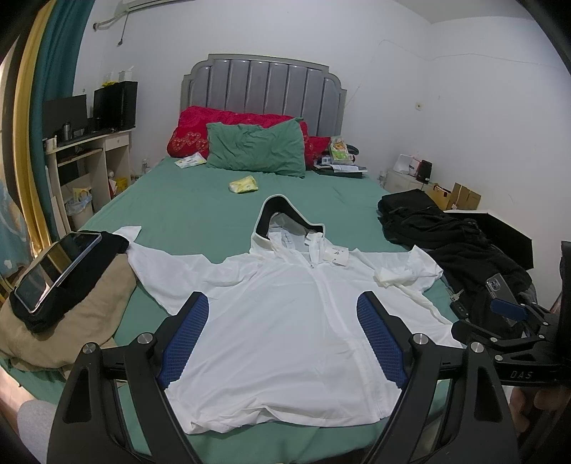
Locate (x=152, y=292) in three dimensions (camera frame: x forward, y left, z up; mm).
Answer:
(369, 255, -116)

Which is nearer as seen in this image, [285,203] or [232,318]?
[232,318]

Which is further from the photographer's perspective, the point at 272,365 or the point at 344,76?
the point at 344,76

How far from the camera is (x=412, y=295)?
447mm

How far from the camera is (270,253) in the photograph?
544mm

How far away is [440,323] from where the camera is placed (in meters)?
0.370

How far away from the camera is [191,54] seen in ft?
4.272

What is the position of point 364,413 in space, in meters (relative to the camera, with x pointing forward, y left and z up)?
(0.214, -0.114, -0.249)

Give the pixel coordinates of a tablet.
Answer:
[54, 268]

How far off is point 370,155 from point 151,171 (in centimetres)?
201.2

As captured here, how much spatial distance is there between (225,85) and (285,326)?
187.3 cm

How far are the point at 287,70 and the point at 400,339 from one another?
2.023 m

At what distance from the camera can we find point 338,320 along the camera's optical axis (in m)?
0.384

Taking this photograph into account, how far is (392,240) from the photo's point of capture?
0.691 meters

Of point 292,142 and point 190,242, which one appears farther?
point 292,142

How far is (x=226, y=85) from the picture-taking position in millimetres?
1503

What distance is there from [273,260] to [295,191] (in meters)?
0.555

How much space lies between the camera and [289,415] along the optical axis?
0.216m
